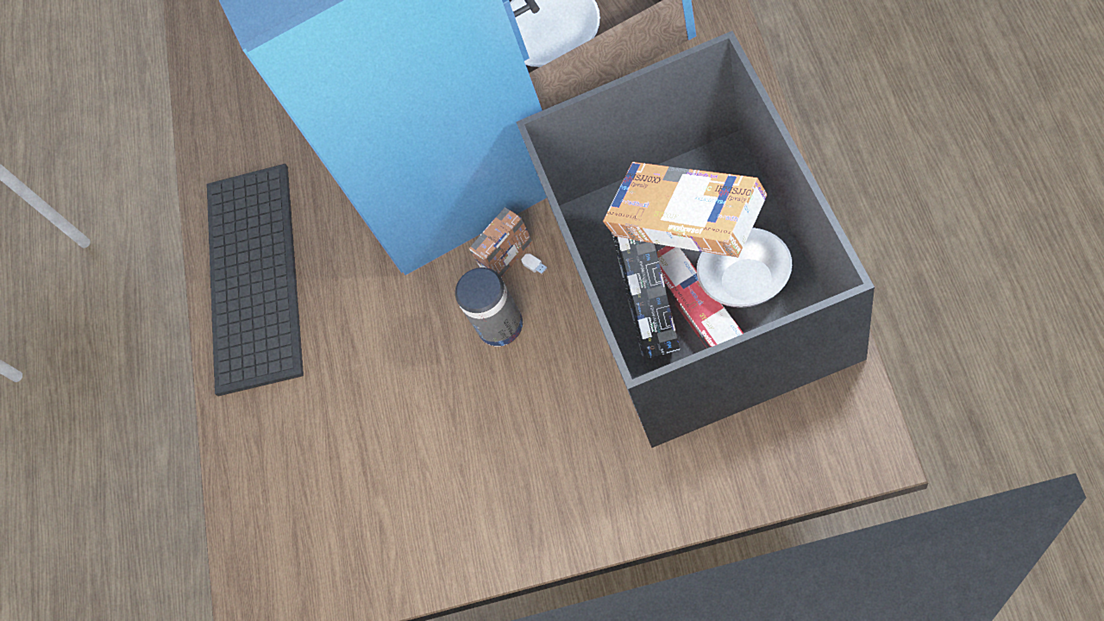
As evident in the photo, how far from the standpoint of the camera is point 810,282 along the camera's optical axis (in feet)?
5.201

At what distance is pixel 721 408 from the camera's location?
1.499 meters

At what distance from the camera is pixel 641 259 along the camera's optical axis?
153.1 cm

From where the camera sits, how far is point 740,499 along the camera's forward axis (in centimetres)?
148.7

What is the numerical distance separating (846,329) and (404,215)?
0.600 meters

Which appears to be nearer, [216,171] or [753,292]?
[753,292]

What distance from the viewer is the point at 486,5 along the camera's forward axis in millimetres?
1347

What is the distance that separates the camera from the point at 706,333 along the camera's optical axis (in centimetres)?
154.3

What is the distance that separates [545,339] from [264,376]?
405 millimetres

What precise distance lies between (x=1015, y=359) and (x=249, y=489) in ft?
5.286

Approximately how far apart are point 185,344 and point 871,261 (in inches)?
63.99

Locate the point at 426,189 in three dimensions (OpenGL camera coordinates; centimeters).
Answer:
(-16.7, 16.1, -157.5)

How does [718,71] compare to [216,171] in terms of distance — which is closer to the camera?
[718,71]

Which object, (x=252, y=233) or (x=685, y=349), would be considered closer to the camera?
(x=685, y=349)

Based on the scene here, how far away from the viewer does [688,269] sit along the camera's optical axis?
1.586 metres

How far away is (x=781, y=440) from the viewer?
1.508m

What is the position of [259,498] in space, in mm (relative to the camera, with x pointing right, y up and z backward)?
(-400, -257, -1618)

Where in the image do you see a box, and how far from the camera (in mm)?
(694, 298), 1566 mm

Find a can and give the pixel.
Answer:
(489,306)
